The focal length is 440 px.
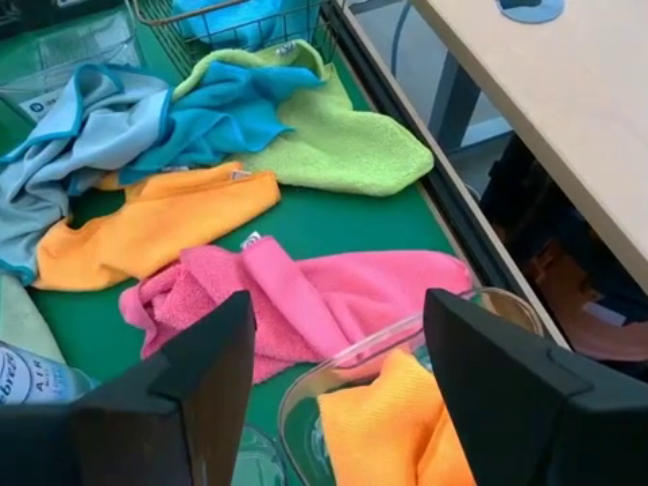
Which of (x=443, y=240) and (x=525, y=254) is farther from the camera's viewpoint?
(x=525, y=254)

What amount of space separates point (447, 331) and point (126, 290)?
13.09 inches

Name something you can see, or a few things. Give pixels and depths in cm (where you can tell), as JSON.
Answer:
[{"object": "pink towel", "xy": [297, 304], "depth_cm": 35.3}, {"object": "clear basket", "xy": [304, 421]}]

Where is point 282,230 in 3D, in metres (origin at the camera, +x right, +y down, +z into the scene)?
(-0.041, -0.013, 0.426)

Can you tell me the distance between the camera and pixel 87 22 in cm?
53.8

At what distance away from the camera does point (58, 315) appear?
1.272 feet

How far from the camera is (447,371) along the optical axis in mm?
94

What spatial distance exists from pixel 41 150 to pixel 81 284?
0.129 meters

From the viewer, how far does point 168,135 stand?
1.314 feet

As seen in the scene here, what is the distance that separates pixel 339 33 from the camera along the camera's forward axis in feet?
1.817

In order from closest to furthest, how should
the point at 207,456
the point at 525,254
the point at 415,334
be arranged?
the point at 207,456
the point at 415,334
the point at 525,254

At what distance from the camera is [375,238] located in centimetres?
42.0

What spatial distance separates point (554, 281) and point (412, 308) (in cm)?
67.3

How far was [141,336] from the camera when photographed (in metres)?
0.377

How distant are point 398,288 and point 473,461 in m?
0.295

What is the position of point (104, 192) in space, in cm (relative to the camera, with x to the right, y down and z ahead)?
(-22.7, -5.2, 43.7)

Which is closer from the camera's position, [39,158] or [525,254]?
[39,158]

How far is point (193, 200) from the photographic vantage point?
40.4 centimetres
